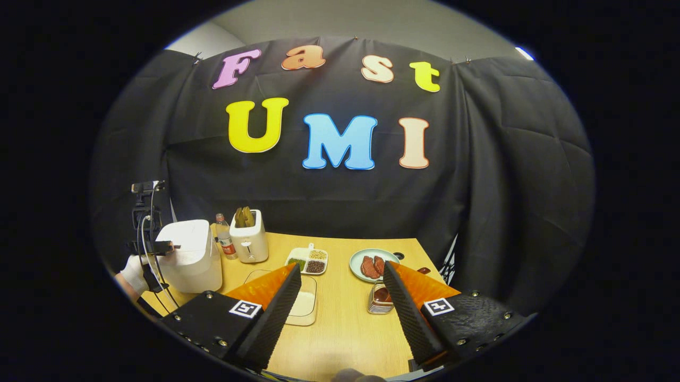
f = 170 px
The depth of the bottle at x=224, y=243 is 19.8 in.
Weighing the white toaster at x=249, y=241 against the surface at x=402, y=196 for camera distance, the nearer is the white toaster at x=249, y=241.
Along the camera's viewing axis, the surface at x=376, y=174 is 32.6 in out.
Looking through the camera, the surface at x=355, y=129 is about 30.1 in away.
